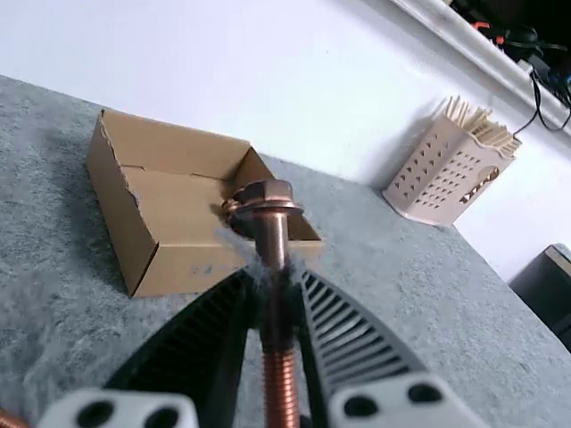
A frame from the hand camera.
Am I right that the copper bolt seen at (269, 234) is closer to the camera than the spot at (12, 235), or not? yes
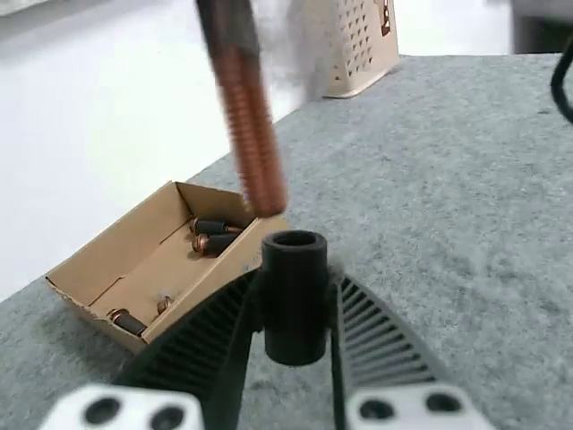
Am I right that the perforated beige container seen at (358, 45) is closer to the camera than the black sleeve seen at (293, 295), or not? no
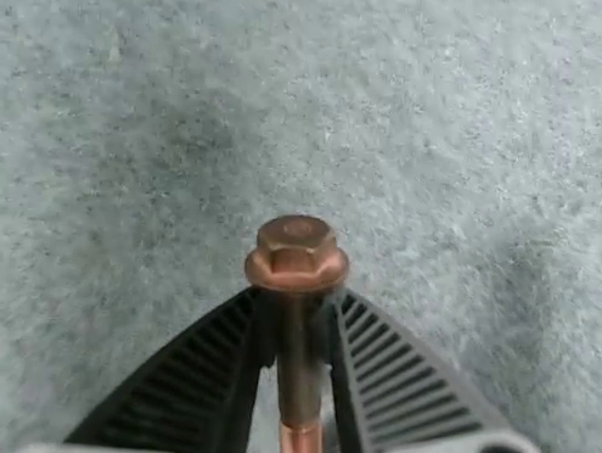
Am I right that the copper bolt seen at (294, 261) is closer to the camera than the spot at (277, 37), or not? yes
